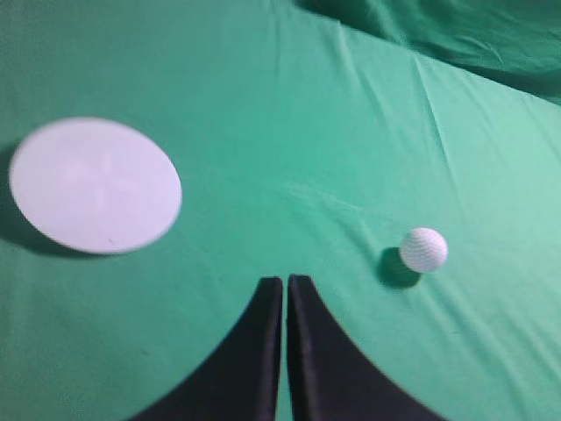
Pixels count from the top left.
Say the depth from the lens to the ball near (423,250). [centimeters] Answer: ~37.0 cm.
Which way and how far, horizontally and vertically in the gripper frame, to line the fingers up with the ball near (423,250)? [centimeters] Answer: 11.9 cm to the right and 10.4 cm down.
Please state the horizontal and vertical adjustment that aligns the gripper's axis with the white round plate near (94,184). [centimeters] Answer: 14.3 cm to the left and 3.6 cm down.
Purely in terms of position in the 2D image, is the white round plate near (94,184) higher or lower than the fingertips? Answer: Higher.
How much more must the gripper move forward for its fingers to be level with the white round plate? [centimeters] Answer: ~20.5 cm.
